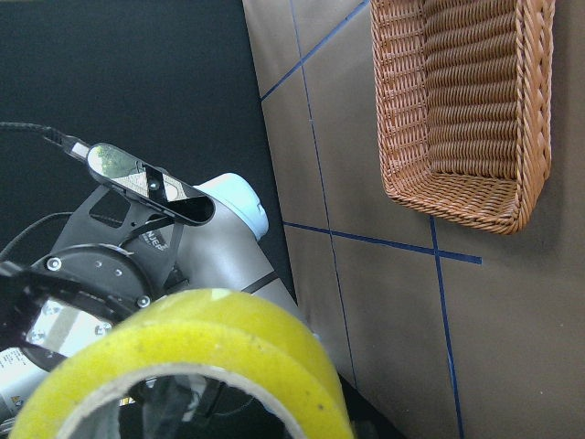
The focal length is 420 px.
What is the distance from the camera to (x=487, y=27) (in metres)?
0.45

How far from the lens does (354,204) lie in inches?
33.71

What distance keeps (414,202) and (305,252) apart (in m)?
0.71

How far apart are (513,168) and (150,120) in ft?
3.55

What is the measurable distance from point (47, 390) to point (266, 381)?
5.6 centimetres

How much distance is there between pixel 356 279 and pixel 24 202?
0.94 meters

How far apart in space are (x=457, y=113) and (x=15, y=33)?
120.2cm

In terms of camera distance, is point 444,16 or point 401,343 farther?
point 401,343

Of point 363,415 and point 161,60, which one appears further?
point 161,60

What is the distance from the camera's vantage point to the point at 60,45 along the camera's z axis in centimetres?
117.7

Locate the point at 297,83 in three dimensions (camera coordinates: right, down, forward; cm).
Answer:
(0.9, -32.5, 102.1)

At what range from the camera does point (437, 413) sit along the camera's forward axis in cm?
71.5

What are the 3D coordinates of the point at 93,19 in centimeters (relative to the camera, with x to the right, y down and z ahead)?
(-56.8, -56.4, 119.7)

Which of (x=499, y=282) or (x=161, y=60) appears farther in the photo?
(x=161, y=60)

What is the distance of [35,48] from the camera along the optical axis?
1.16 metres

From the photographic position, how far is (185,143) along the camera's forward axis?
1.31 m

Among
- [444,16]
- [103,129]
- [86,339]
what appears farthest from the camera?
[103,129]

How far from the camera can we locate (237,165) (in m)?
1.36

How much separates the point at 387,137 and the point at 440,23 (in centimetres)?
15.1

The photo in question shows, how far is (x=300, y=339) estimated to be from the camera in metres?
0.12

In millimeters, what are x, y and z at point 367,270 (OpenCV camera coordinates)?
(151, 106, 858)

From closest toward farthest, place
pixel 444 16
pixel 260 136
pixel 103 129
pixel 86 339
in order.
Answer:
pixel 86 339
pixel 444 16
pixel 103 129
pixel 260 136

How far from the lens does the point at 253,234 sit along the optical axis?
1.396ft
